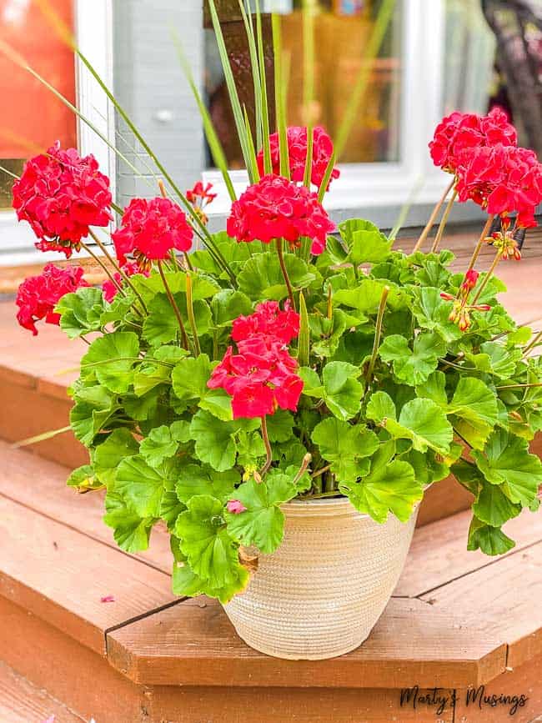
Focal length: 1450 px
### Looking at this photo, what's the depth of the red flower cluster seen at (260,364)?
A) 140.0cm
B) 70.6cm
A

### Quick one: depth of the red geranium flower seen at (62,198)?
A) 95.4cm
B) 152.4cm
B

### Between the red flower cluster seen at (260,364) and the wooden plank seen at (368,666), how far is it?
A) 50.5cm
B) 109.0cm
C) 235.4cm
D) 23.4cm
A

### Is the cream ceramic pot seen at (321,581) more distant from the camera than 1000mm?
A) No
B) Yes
B

